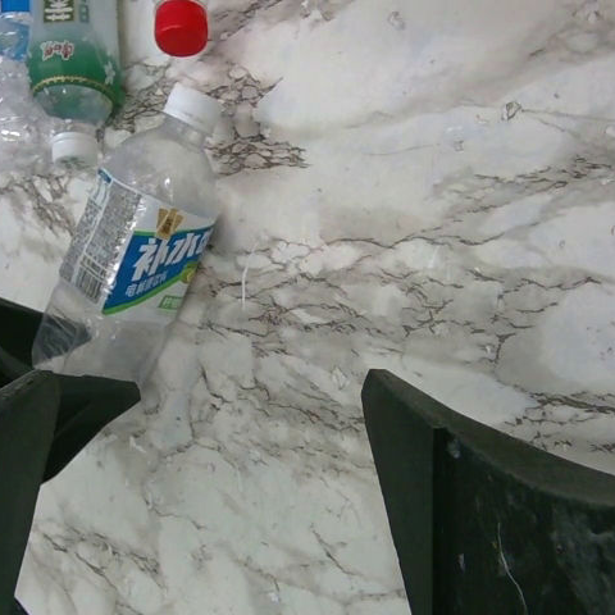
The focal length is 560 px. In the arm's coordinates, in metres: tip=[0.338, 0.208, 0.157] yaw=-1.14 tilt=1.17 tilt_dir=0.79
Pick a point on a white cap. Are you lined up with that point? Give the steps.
White cap: at (192, 108)
Where the gripper would land if it went straight down: (409, 388)
Error right in the picture ≈ -0.081 m
Error up in the picture ≈ 0.143 m
Picture right, in the arm's axes = (cos(yaw), sin(yaw)) = (cos(-1.14), sin(-1.14)) = (0.418, -0.909)
Picture up, in the arm's axes = (-sin(yaw), cos(yaw)) = (0.909, 0.418)
Move = error right · picture right + error up · picture up = -0.081 · (0.418, -0.909) + 0.143 · (0.909, 0.418) = (0.096, 0.133) m
New position = tip + move = (0.338, 0.208) + (0.096, 0.133) = (0.434, 0.341) m
Distance to move = √(0.096² + 0.133²) = 0.164 m
Lined up (within 0.02 m)? 0.164 ≥ 0.02, so no
